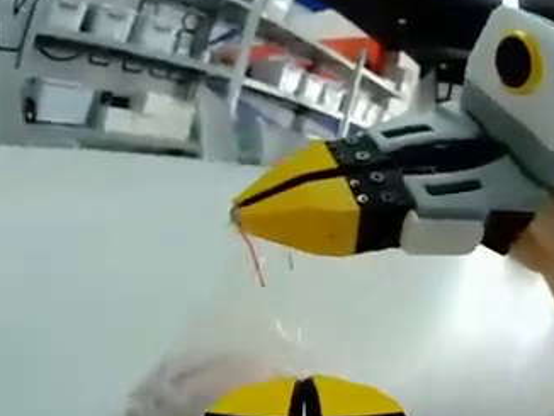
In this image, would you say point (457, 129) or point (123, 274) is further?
point (123, 274)

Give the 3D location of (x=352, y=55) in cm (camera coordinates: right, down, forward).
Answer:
(93.3, -195.4, 424.7)

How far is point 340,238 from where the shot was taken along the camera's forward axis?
14.8cm

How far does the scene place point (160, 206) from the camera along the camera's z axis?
1.991ft

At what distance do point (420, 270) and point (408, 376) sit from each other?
13.90 inches

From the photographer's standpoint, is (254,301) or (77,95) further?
(77,95)

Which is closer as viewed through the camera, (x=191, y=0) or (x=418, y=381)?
(x=418, y=381)

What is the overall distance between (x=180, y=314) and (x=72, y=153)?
0.861m

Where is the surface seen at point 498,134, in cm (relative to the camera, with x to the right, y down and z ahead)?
(11.0, -3.8, 15.4)

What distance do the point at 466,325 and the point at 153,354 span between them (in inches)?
14.18

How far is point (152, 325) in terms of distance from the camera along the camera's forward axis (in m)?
0.261

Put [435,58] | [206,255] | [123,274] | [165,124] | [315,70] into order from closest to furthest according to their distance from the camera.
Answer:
[123,274] < [206,255] < [165,124] < [315,70] < [435,58]

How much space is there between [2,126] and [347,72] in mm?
3485

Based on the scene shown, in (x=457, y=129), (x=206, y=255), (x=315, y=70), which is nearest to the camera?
(x=457, y=129)

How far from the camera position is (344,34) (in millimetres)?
4080

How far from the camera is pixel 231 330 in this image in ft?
0.938

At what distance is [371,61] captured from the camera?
4449 millimetres

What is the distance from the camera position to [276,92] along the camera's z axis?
294.0cm

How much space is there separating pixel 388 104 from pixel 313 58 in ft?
5.115

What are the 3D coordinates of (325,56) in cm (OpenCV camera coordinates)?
(47.6, -155.6, 346.7)

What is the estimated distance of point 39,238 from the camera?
13.77 inches

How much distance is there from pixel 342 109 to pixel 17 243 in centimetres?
386.0

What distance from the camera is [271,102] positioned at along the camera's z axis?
340.4cm
